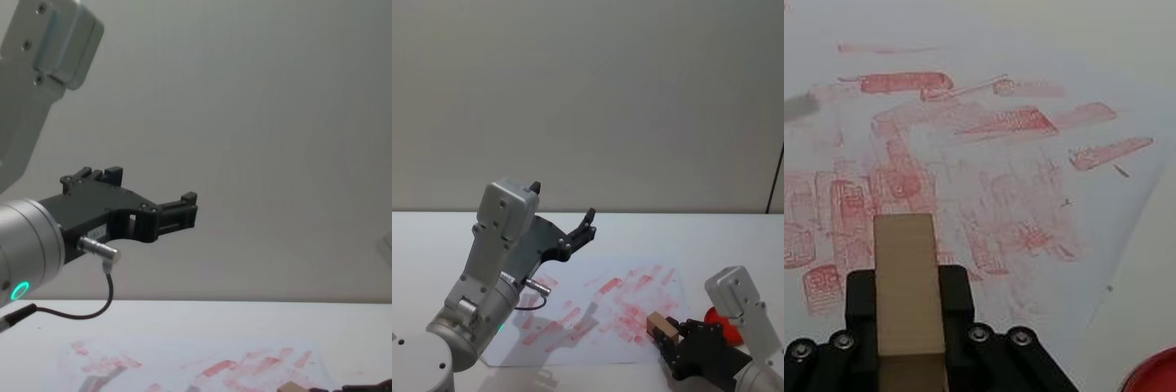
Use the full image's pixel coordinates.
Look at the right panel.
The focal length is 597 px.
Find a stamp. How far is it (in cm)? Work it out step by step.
Pixel: (907, 279)
Edges: (875, 310), (941, 307)
Size in pixels = √((941 − 875)² + (310 − 307)²) = 66 px
Actual size ≈ 1.7 cm
Distance from the camera = focal length × actual size / size in pixels = 597 × 1.7 / 66 = 15.4 cm
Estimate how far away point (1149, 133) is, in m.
0.258
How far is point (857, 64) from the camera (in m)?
0.277
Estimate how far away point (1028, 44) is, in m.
0.296
